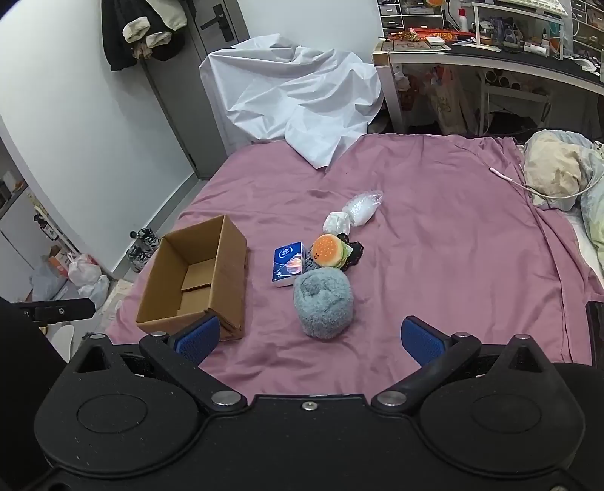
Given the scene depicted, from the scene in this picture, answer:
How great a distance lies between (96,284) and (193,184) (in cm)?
97.4

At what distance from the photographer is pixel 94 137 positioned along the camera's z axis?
113.0 centimetres

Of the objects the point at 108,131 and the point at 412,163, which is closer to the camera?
the point at 412,163

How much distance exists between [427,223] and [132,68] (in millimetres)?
1829

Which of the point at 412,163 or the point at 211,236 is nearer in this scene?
the point at 211,236

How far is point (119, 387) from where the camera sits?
51 mm

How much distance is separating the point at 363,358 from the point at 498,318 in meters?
0.202

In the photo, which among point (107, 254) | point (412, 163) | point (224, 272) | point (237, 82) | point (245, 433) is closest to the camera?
point (245, 433)

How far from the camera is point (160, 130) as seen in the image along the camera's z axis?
1540mm

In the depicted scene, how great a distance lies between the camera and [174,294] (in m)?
0.510

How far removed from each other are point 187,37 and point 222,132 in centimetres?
72.4

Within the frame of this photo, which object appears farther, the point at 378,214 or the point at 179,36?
the point at 179,36

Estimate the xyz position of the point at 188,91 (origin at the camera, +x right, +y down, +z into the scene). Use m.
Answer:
(-0.723, -0.936, 1.378)

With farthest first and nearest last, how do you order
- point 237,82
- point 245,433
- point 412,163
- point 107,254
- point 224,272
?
point 107,254, point 237,82, point 412,163, point 224,272, point 245,433

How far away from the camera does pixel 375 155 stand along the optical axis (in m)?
0.653

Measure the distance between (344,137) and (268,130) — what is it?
293 mm

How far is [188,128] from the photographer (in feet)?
5.249

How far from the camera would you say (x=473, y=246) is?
16.48 inches

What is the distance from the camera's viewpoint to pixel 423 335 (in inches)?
4.16

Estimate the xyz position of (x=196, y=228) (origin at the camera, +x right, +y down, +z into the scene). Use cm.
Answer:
(-21.9, -4.0, 51.3)

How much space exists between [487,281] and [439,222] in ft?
0.484

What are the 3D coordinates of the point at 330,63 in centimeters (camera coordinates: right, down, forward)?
(8.2, -73.1, 93.6)

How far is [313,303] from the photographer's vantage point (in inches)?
14.02
